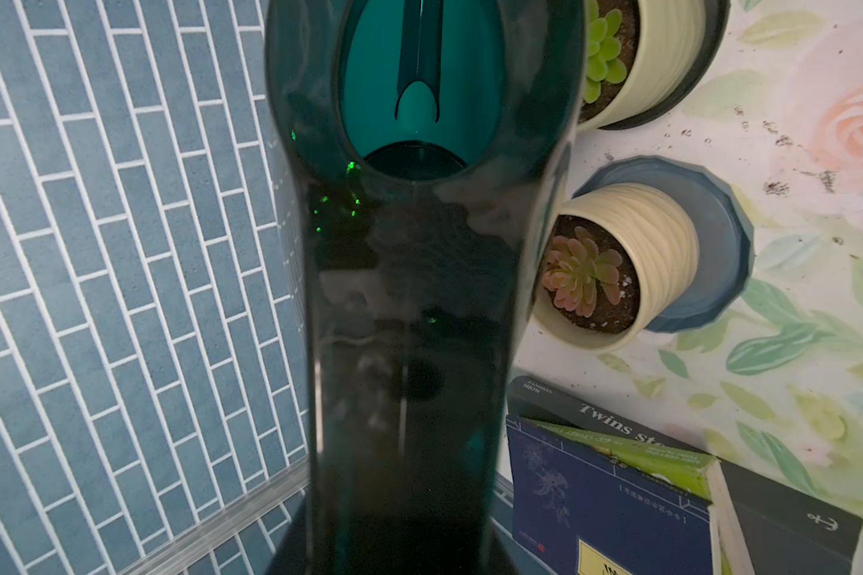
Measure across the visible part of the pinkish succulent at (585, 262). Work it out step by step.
True size ≈ 6.1 cm
Edges: (577, 313), (590, 234)
Apparent size = √((590 - 577)² + (313 - 234)²) = 80 px
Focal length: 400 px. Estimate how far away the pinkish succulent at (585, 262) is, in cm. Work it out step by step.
Depth = focal length × true size / apparent size = 400 × 6.1 / 80 = 30.5 cm
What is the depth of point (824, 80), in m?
0.24
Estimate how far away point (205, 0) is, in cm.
56.6
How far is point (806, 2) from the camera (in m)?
0.23
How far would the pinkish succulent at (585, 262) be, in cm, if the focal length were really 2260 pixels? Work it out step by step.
Depth = focal length × true size / apparent size = 2260 × 6.1 / 80 = 172.3 cm
